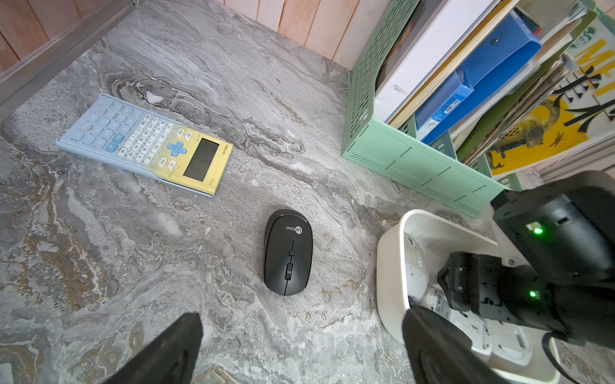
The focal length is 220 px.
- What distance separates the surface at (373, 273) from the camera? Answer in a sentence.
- It's about 30.1 centimeters away.
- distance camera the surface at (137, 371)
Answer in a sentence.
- The surface at (137, 371) sits about 6.1 centimeters away.
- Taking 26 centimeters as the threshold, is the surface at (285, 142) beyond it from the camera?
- yes
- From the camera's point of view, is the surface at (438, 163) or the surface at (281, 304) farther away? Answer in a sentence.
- The surface at (438, 163) lies farther out.
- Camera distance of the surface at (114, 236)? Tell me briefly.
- Depth: 21.5 centimeters.
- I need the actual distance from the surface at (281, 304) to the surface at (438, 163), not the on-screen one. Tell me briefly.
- About 31.1 centimeters, straight-line.
